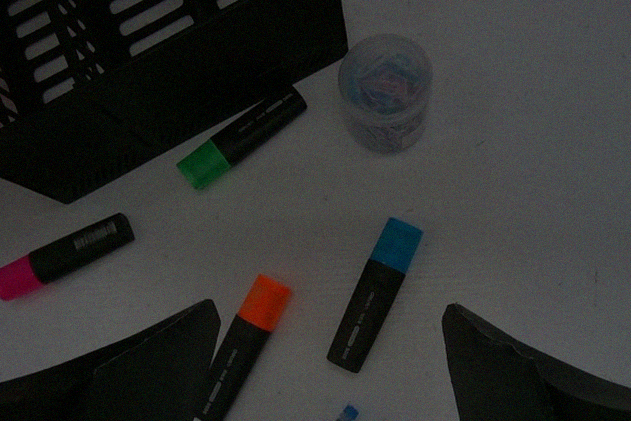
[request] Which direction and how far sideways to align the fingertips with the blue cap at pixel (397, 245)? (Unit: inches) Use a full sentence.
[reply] Compared with the fingertips, the blue cap at pixel (397, 245) sits off to the side by 1.5 inches right.
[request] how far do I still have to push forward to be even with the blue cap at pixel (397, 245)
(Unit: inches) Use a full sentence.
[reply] In the pointing direction, the distance still to close between the jaws and the blue cap at pixel (397, 245) is 4.3 inches.
